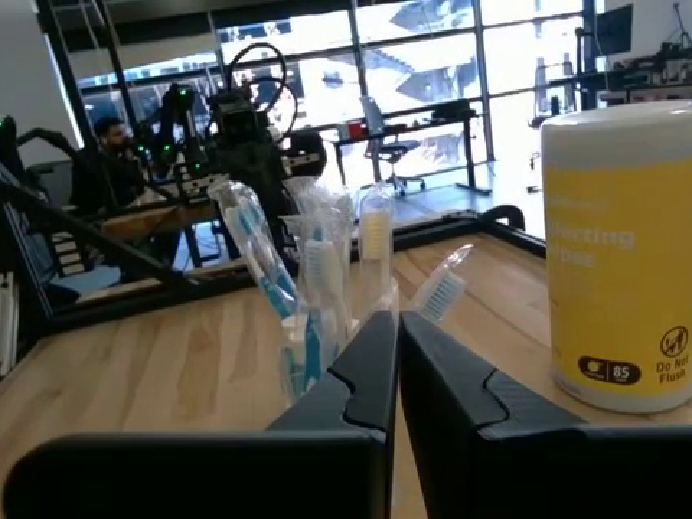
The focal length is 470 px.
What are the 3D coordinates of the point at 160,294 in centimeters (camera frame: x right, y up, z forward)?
(-28.6, -5.5, 73.2)

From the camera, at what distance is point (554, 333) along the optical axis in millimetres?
374

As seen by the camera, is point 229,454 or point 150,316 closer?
point 229,454

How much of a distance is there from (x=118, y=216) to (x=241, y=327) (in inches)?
50.37

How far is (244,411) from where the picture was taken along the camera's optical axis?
439 millimetres

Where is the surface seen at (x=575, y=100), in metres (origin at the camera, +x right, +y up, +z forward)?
(2.060, 1.427, 4.107)

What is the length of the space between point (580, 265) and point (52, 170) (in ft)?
8.48

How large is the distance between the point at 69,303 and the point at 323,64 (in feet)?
13.60

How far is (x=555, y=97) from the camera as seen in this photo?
14.232 ft

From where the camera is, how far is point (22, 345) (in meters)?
0.67

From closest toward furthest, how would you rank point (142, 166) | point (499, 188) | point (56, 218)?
1. point (56, 218)
2. point (142, 166)
3. point (499, 188)

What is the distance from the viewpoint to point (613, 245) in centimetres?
30.0

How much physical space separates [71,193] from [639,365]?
2574mm

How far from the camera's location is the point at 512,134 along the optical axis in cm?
483.6

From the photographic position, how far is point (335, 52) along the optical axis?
14.593 feet

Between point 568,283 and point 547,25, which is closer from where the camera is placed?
point 568,283

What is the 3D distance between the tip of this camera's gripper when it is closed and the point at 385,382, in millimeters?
39

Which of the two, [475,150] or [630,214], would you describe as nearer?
[630,214]

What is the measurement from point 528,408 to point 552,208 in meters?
0.30

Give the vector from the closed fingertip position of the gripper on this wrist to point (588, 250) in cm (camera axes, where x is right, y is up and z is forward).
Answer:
(15.1, 2.4, 20.4)

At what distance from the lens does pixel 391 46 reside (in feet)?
14.82

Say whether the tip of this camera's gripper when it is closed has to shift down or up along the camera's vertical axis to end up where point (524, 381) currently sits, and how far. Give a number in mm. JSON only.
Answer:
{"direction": "down", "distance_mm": 89}

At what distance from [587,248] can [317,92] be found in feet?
14.79

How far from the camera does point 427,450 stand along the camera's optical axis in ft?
0.27

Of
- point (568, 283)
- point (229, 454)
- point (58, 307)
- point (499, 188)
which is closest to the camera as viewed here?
point (229, 454)

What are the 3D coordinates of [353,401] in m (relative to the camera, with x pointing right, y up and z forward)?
(0.001, -0.020, 0.065)

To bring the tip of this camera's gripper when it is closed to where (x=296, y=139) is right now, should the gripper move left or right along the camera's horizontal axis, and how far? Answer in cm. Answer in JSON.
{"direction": "left", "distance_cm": 7.8}
